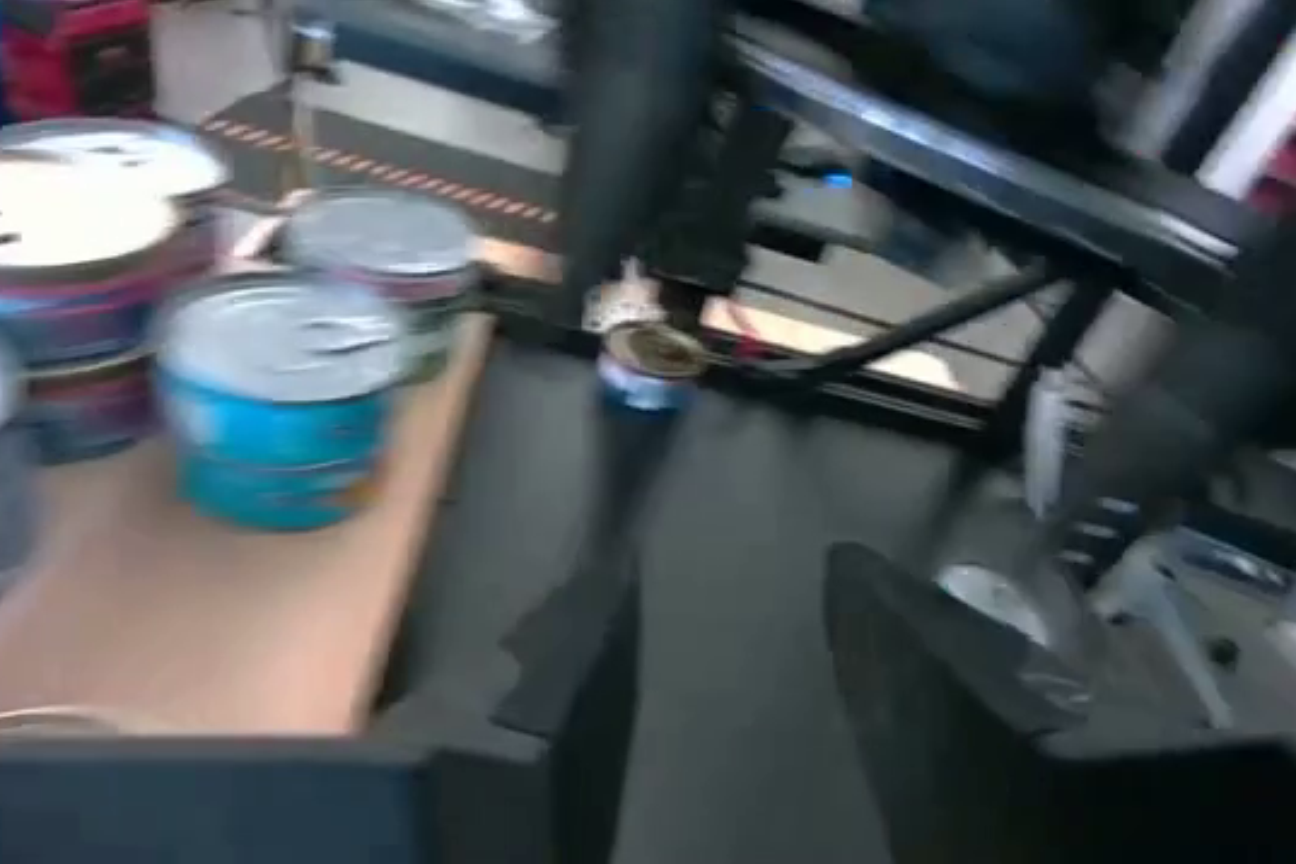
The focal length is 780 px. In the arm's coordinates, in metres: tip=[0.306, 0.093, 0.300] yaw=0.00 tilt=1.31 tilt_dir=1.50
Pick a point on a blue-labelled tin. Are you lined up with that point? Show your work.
Blue-labelled tin: pixel (281, 358)
Where the gripper would land if lowered straight down: below the picture
Error right in the picture ≈ -0.129 m
Error up in the picture ≈ 0.165 m
Picture right, in the arm's axes = (cos(yaw), sin(yaw)) = (cos(0.00), sin(0.00)) = (1.000, 0.000)
Picture up, in the arm's axes = (-sin(yaw), cos(yaw)) = (0.000, 1.000)
Move = error right · picture right + error up · picture up = -0.129 · (1.000, 0.000) + 0.165 · (0.000, 1.000) = (-0.129, 0.165) m
New position = tip + move = (0.306, 0.093) + (-0.129, 0.165) = (0.177, 0.258) m
Length of the move = √((-0.129)² + 0.165²) = 0.209 m
Lined up (within 0.02 m)? 0.209 ≥ 0.02, so no
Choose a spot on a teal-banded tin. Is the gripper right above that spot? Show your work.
Teal-banded tin: pixel (382, 237)
Where the gripper would land if lowered straight down: below the picture
Error right in the picture ≈ -0.126 m
Error up in the picture ≈ 0.275 m
Picture right, in the arm's axes = (cos(yaw), sin(yaw)) = (cos(0.00), sin(0.00)) = (1.000, 0.000)
Picture up, in the arm's axes = (-sin(yaw), cos(yaw)) = (0.000, 1.000)
Move = error right · picture right + error up · picture up = -0.126 · (1.000, 0.000) + 0.275 · (0.000, 1.000) = (-0.126, 0.275) m
New position = tip + move = (0.306, 0.093) + (-0.126, 0.275) = (0.180, 0.368) m
Length of the move = √((-0.126)² + 0.275²) = 0.302 m
Lined up (within 0.02 m)? 0.302 ≥ 0.02, so no
